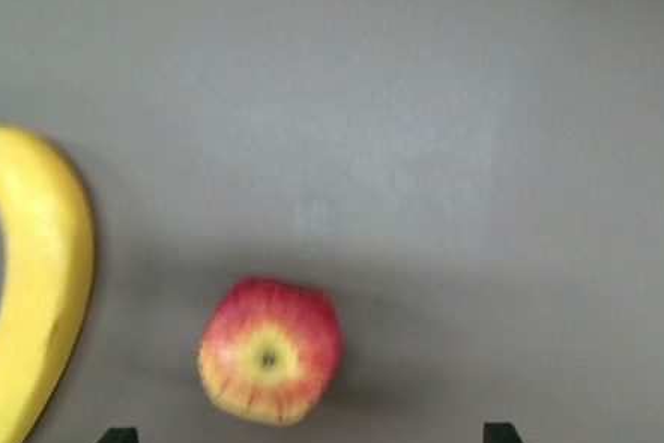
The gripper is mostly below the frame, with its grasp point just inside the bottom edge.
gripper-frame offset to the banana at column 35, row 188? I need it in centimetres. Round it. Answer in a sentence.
Move 15 cm to the left, 7 cm up and 13 cm forward.
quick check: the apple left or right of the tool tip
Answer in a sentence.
It's left for the apple.
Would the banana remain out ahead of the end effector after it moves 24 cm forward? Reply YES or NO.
NO.
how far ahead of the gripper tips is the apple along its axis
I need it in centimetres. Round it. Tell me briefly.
Estimated 10 cm.
